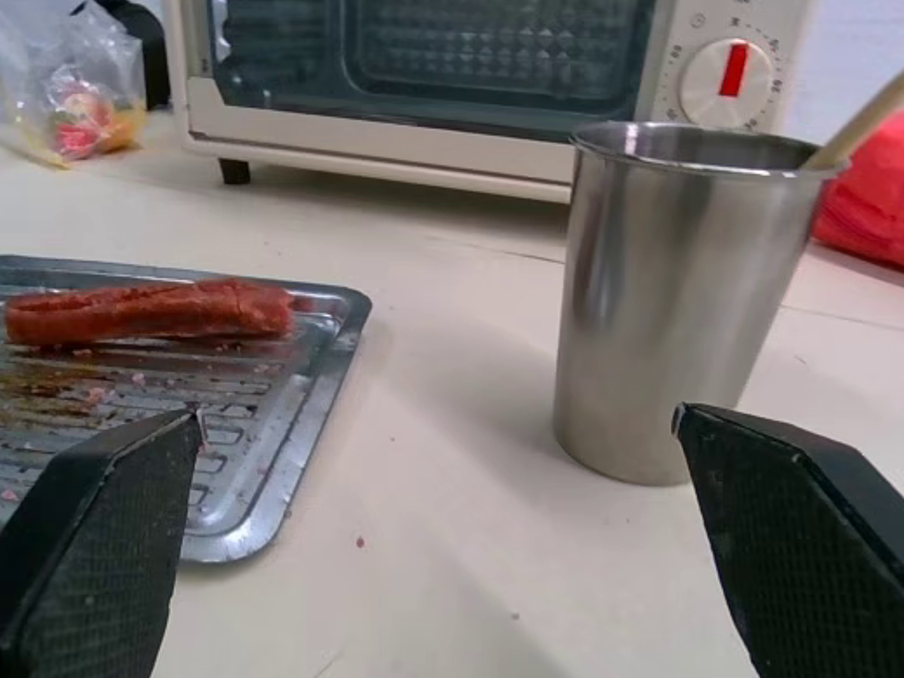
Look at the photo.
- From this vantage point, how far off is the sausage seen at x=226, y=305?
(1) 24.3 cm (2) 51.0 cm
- 1
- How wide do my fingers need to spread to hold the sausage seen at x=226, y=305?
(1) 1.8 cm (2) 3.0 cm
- 1
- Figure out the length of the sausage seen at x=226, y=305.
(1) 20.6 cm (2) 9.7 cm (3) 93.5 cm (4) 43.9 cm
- 2
